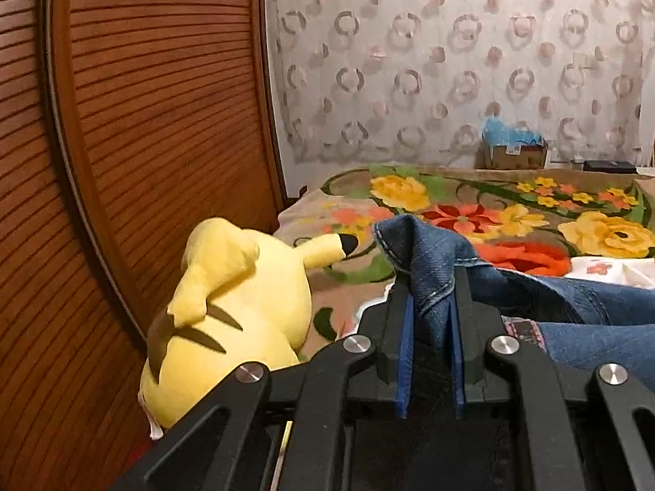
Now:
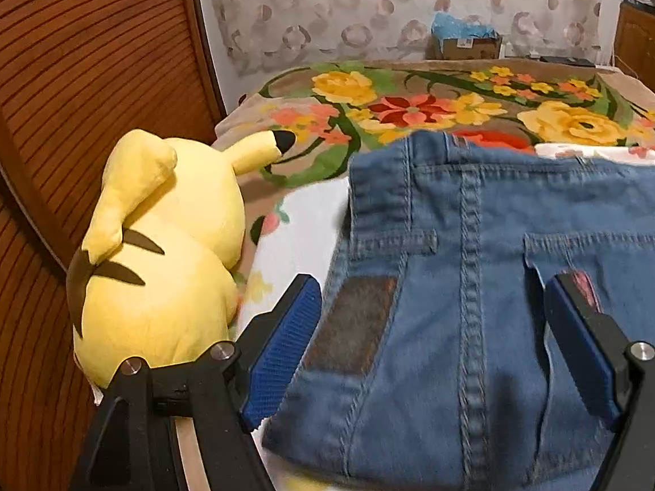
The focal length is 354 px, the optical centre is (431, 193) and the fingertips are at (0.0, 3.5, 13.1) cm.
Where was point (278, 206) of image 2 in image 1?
[340, 300]
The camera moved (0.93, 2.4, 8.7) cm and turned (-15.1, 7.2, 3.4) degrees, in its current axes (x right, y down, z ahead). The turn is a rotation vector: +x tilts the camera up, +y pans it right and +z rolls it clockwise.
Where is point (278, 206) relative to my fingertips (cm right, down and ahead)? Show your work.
In image 1: (340, 300)
Lens distortion: too large to triangulate
Depth ≈ 26.9 cm
Right of the camera ≈ -12.4 cm
Down from the camera ≈ 1.0 cm
From the fingertips = (right, down, depth) − fingertips = (-12.4, 1.0, 26.9) − (0.0, 3.5, 13.1) = (-12.4, -2.5, 13.8) cm
Between the fingers? no
